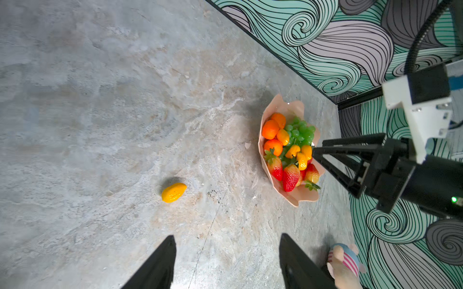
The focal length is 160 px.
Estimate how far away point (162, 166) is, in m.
0.265
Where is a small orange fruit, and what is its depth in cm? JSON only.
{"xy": [272, 143], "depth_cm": 37.7}
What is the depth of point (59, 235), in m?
0.186
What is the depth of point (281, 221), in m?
0.405
